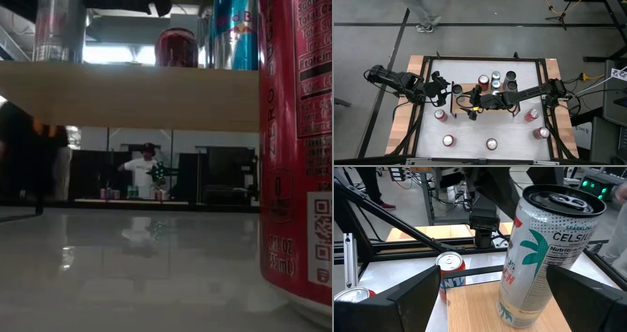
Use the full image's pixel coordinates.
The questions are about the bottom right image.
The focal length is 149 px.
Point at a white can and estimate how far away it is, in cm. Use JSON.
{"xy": [547, 254], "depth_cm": 10.7}
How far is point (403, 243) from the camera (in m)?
0.501
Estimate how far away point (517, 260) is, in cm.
12.5
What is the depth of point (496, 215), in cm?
42.0
